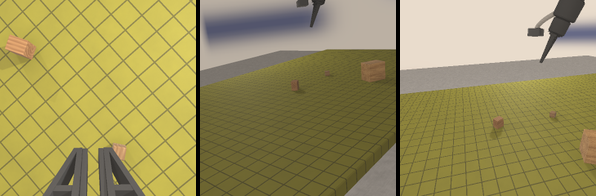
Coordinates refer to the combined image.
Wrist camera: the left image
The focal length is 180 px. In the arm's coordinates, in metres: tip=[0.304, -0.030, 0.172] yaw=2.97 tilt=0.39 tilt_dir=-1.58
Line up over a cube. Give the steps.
Cube: at (120, 150)
Where the gripper would land: (101, 113)
Error right in the image ≈ 0.027 m
Error up in the image ≈ -0.054 m
Image right, in the arm's axes = (cos(yaw), sin(yaw)) = (cos(2.97), sin(2.97)) = (-0.985, 0.171)
Image up, in the arm's axes = (-sin(yaw), cos(yaw)) = (-0.171, -0.985)
Move = error right * image right + error up * image up = 0.027 * (-0.985, 0.171) + (-0.054) * (-0.171, -0.985) = (-0.017, 0.058) m
Target = tip + move = (0.304, -0.030) + (-0.017, 0.058) = (0.287, 0.028) m
Distance to move = sqrt((-0.017)^2 + 0.058^2) = 0.060 m
Lined up before the move (within 0.02 m)? 0.060 >= 0.02, so no
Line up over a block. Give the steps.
Block: at (20, 47)
Where the gripper would land: (101, 113)
Error right in the image ≈ -0.120 m
Error up in the image ≈ 0.104 m
Image right, in the arm's axes = (cos(yaw), sin(yaw)) = (cos(2.97), sin(2.97)) = (-0.985, 0.171)
Image up, in the arm's axes = (-sin(yaw), cos(yaw)) = (-0.171, -0.985)
Move = error right * image right + error up * image up = -0.120 * (-0.985, 0.171) + 0.104 * (-0.171, -0.985) = (0.100, -0.123) m
Target = tip + move = (0.304, -0.030) + (0.100, -0.123) = (0.404, -0.153) m
Distance to move = sqrt(0.100^2 + (-0.123)^2) = 0.159 m
Lined up before the move (within 0.02 m)? 0.159 >= 0.02, so no
